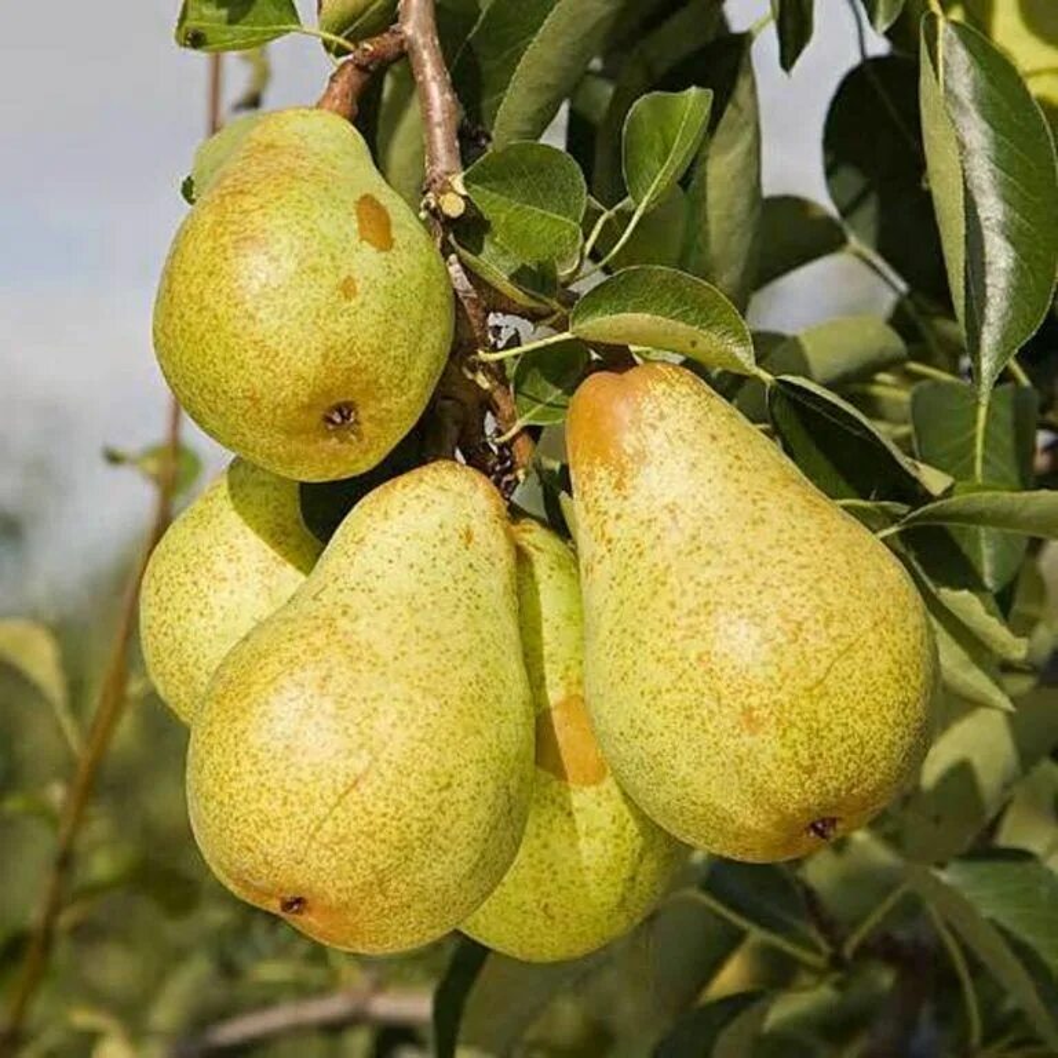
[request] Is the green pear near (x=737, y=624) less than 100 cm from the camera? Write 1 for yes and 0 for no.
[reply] 1
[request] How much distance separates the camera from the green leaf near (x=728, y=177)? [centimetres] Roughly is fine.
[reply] Around 69 cm.
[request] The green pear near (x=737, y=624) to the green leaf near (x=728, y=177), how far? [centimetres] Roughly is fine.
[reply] That's roughly 15 cm.
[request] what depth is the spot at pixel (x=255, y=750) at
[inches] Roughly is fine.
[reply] Its depth is about 23 in.
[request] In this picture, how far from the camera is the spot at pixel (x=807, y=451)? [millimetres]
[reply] 656 mm from the camera.
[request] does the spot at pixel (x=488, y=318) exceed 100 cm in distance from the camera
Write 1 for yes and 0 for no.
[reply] 0
